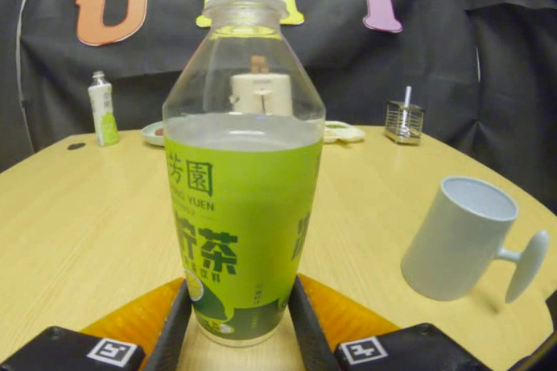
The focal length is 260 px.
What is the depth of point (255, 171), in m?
0.08
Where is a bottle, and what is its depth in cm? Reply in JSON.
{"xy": [244, 109], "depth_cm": 7.6}
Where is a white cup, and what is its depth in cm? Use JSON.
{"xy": [455, 249], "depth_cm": 12.6}
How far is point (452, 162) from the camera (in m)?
0.43
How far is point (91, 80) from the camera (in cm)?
69.4
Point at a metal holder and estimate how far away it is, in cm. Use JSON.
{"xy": [405, 117], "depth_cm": 51.2}
